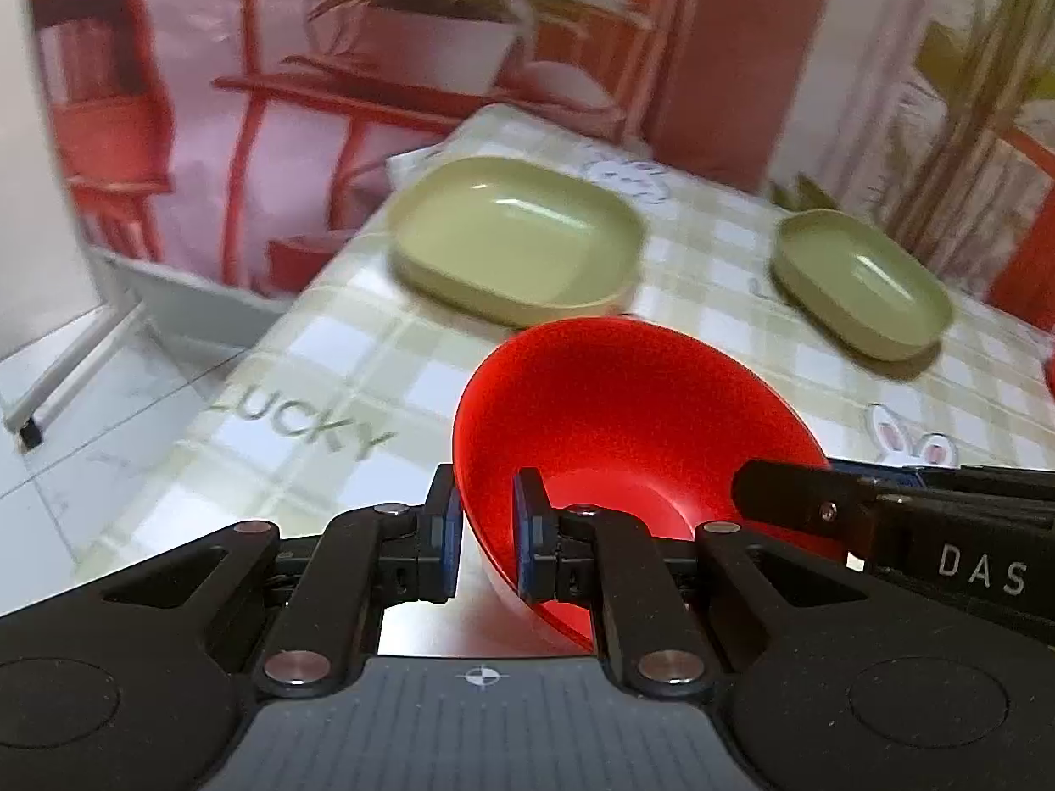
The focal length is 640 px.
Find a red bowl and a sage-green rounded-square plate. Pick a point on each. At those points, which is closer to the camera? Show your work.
Red bowl: pixel (633, 416), depth ≈ 21.0 cm
Sage-green rounded-square plate: pixel (506, 241), depth ≈ 41.3 cm
Comparison: 21.0 < 41.3
Answer: red bowl
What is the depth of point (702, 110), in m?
0.54
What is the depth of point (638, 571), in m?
0.08
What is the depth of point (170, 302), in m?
0.84
